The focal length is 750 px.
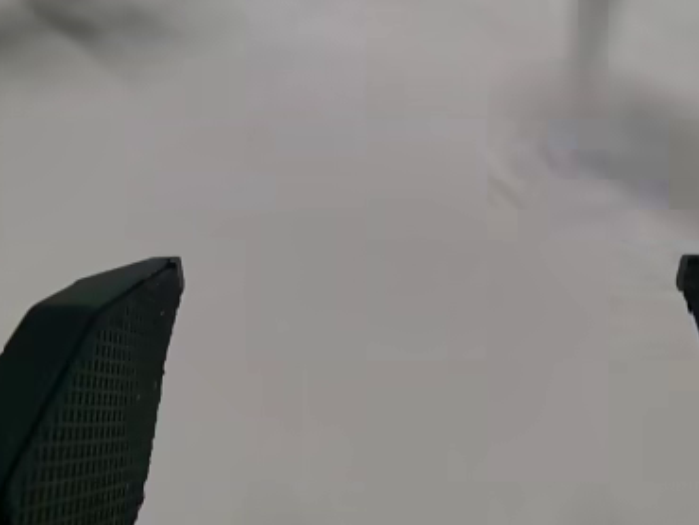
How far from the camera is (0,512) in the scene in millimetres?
58

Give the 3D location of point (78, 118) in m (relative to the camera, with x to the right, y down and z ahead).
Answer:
(-0.114, -0.061, 0.311)

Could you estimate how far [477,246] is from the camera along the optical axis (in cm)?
25.7

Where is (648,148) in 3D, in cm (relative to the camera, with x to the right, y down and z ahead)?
(11.9, -4.6, 29.2)

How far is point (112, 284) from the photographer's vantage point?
3.40 inches

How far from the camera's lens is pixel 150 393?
0.301 feet

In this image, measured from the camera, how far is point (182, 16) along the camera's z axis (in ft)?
1.22

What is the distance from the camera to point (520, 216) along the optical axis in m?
0.27

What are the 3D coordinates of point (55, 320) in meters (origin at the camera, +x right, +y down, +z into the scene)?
(-0.029, 0.006, 0.075)

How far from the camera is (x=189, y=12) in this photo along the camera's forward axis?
1.226 feet

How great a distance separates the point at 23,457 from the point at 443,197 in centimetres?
22.5

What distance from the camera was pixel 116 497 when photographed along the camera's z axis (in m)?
0.08

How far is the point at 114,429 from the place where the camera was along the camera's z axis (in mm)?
78
